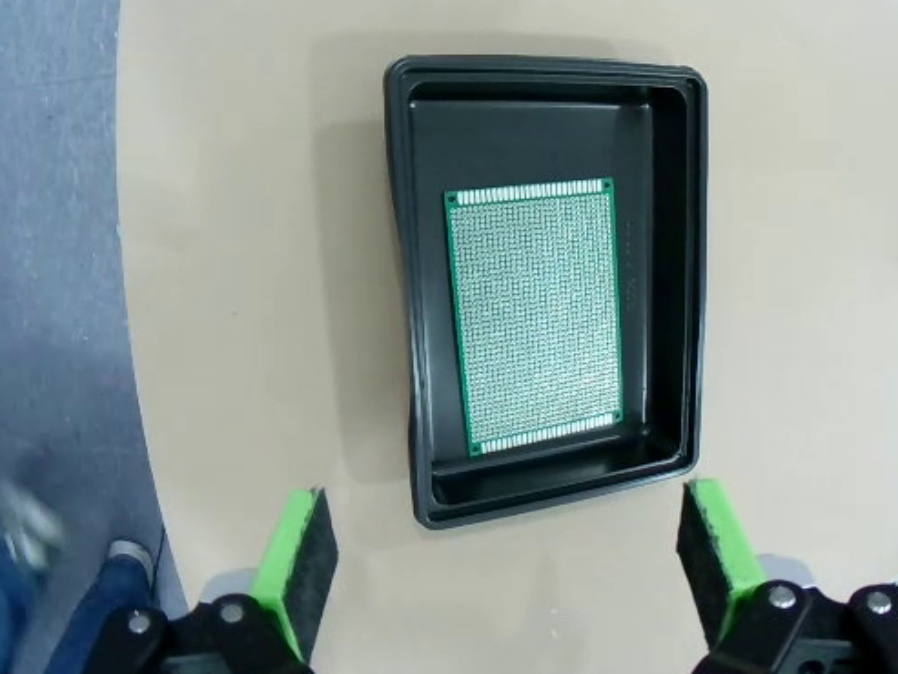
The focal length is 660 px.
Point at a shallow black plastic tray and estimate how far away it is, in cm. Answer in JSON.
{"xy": [472, 121], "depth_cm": 27.0}
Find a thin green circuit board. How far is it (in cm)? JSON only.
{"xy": [532, 248], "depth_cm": 28.8}
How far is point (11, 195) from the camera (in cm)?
88.9
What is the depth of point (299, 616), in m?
0.103
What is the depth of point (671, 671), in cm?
37.4
